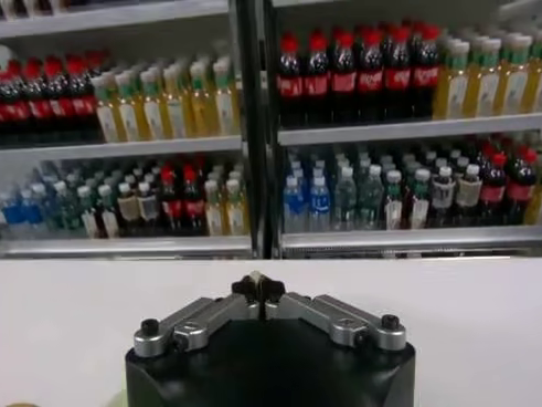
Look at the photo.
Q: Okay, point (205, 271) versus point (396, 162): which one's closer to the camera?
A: point (205, 271)
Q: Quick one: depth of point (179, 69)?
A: approx. 104.5 centimeters
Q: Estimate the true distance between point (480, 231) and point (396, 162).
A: approx. 32.0 centimeters
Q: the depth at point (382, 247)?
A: approx. 109.1 centimeters
